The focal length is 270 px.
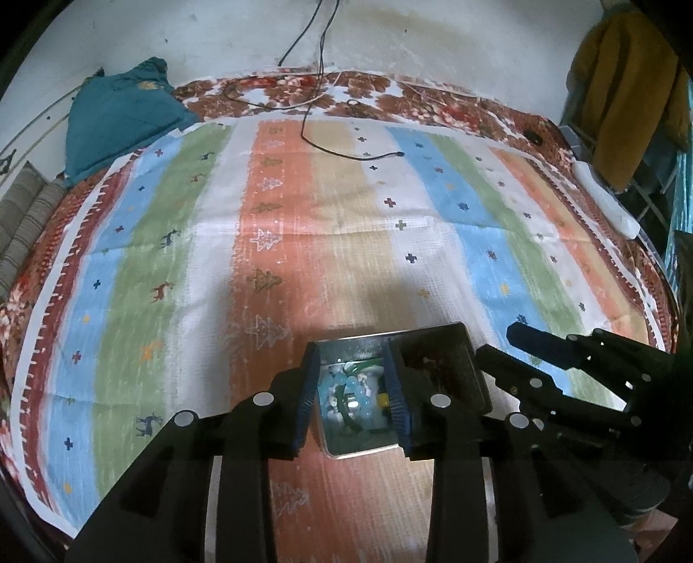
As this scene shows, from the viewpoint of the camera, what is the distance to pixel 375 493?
0.596 feet

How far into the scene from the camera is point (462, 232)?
0.381m

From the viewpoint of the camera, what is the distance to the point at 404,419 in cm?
7.7

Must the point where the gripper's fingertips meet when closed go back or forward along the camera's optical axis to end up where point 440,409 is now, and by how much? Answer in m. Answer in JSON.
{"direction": "back", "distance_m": 0.055}

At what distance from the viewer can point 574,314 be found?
1.102ft

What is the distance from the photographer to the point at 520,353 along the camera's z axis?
28.0cm

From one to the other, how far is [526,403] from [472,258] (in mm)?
295

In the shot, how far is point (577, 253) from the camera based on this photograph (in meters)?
0.445

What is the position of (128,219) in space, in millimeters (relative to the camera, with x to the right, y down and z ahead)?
(-374, -111, 321)

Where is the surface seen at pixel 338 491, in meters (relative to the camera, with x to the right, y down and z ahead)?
(-0.011, 0.178, 0.180)

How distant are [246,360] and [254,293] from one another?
79mm

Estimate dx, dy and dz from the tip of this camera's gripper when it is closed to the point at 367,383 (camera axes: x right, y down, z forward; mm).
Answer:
(16, 59, 114)

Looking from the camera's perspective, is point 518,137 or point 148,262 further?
point 518,137

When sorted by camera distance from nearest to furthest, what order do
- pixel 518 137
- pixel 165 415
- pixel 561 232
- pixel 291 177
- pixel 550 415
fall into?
pixel 550 415
pixel 165 415
pixel 291 177
pixel 561 232
pixel 518 137

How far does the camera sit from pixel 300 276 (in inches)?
12.13

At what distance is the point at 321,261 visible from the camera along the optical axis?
326 millimetres

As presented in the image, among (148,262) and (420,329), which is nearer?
(420,329)

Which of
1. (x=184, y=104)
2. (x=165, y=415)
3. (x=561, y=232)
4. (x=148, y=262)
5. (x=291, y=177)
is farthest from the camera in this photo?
(x=184, y=104)

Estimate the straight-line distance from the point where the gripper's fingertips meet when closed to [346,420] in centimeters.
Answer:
12.6

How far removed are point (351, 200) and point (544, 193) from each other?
1.928 ft

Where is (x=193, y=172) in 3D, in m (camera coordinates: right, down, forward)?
(-0.293, -0.211, 0.400)

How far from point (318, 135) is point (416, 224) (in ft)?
1.055

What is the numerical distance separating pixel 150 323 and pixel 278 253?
0.595 feet

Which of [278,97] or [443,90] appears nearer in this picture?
[278,97]

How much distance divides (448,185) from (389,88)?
53.1 centimetres

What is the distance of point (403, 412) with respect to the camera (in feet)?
0.261

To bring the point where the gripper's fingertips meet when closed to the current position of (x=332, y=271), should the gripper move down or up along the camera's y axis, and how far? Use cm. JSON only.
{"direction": "up", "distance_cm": 5.2}
